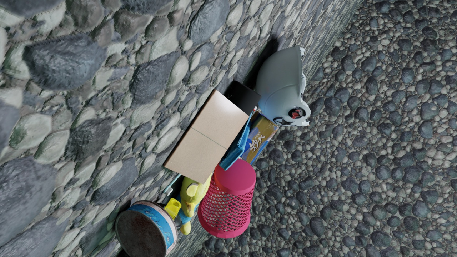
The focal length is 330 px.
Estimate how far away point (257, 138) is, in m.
1.115
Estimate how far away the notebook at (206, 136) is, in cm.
78.8
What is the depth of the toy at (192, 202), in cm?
98.1
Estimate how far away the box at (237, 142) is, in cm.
100.2
